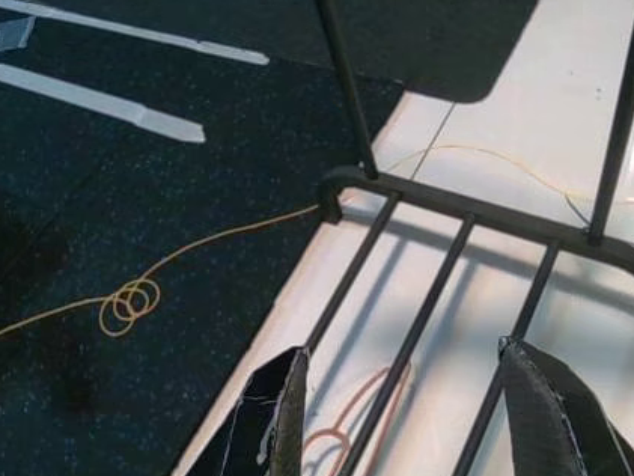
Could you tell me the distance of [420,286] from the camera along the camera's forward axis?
815mm

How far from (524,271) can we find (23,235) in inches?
30.65

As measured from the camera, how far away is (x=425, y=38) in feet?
3.50

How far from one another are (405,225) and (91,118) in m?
0.63

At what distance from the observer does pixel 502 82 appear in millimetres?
984

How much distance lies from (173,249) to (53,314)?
0.20m

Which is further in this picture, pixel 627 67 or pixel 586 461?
pixel 627 67

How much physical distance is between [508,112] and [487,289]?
31.8 cm

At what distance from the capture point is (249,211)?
94.2cm

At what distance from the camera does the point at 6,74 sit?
1270 millimetres

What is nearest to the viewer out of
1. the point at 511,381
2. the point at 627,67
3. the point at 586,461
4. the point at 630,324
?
the point at 586,461

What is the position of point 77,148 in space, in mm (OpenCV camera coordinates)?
(-414, -154, 1103)

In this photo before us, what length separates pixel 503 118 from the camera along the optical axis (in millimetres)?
944

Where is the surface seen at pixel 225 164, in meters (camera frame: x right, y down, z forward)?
(-0.145, -0.116, 1.004)

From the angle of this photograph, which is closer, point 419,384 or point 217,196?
point 419,384

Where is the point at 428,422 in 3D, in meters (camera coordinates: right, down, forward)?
(0.133, 0.219, 0.710)

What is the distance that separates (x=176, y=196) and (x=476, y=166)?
468mm

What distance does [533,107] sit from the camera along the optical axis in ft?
3.09

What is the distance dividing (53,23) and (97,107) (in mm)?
314

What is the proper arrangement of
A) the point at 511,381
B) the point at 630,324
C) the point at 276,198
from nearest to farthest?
the point at 511,381, the point at 630,324, the point at 276,198

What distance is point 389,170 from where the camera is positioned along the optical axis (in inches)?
37.08

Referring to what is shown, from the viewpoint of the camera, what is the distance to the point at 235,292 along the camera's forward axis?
0.86 m

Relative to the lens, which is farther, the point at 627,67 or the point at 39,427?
the point at 39,427
